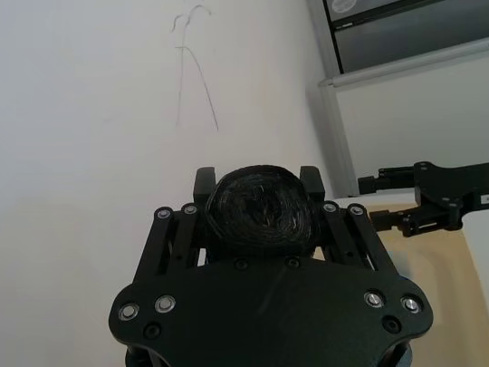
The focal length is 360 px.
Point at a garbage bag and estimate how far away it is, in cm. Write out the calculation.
Location: (257, 216)
Edge pixels: (206, 215), (315, 208)
Size in the image = √((315 - 206)² + (215 - 208)²) = 109 px
True size ≈ 4.5 cm
Depth = focal length · true size / size in the image = 360 · 4.5 / 109 = 14.9 cm
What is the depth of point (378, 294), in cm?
10.8
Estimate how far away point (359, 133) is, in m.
1.09
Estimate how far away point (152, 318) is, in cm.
10.4
